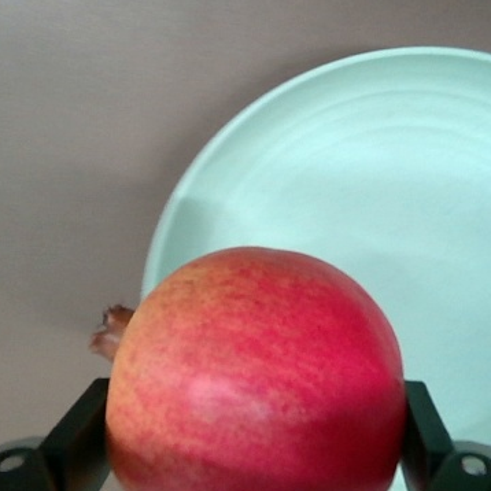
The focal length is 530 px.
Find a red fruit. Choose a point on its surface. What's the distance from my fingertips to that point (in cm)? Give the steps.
Where the fingertips would meet: at (263, 398), depth ~ 16.4 cm
Red fruit: at (257, 405), depth ~ 10.7 cm
Ahead = object depth - fingertip depth = 10.7 - 16.4 = -5.7 cm
Right of the fingertips ~ 0.2 cm
Down from the fingertips ~ -1.9 cm
Straight-line distance = sqrt(ahead**2 + right**2 + down**2) = sqrt((-5.7)**2 + 0.2**2 + (-1.9)**2) = 6.0 cm
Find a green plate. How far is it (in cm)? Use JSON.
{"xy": [461, 181], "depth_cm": 24.0}
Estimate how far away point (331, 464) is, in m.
0.109
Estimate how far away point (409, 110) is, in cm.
23.1
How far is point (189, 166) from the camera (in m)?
0.223
